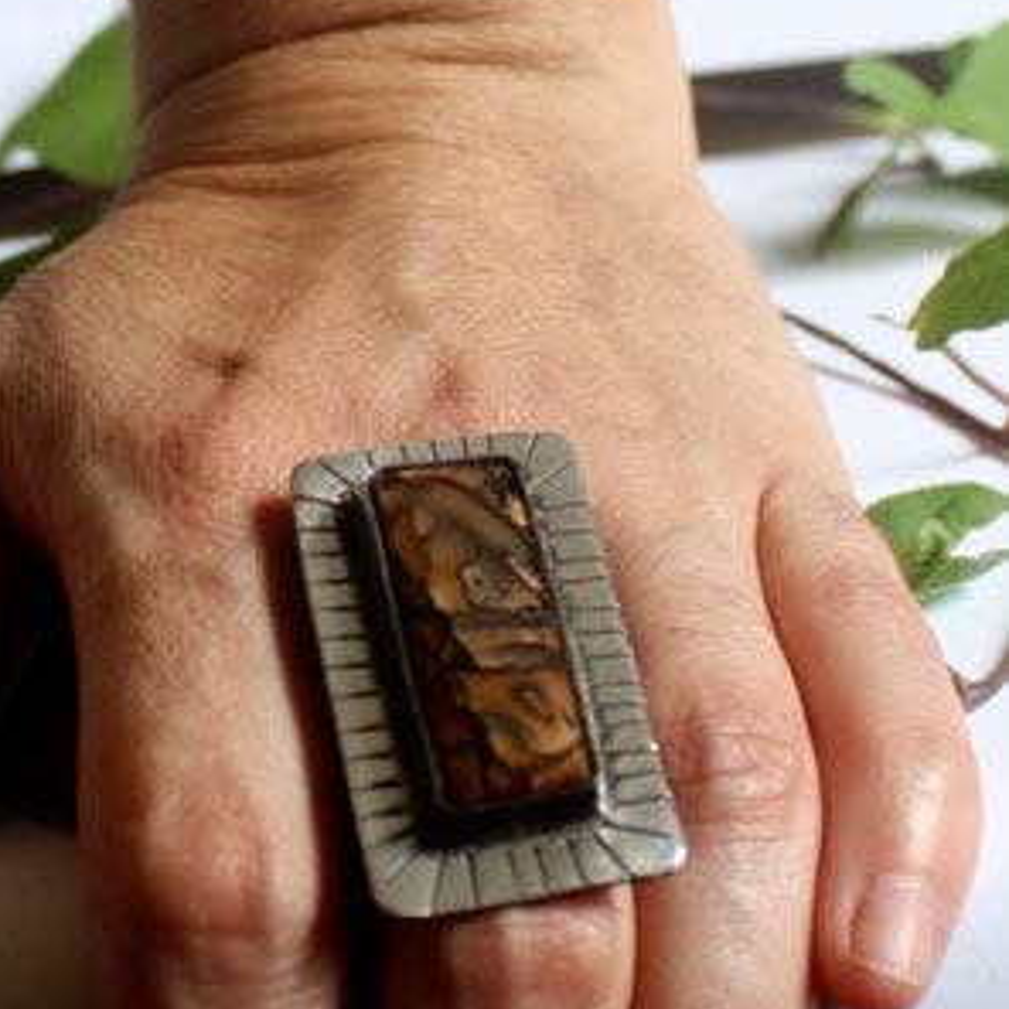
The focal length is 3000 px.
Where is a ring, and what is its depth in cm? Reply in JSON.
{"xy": [478, 673], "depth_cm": 28.1}
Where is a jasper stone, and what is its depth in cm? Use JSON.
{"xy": [482, 635], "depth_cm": 28.3}
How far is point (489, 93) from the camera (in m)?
0.369
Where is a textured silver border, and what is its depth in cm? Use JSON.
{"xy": [594, 669], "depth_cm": 28.9}
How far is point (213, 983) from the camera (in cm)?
28.0
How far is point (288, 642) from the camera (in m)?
0.297
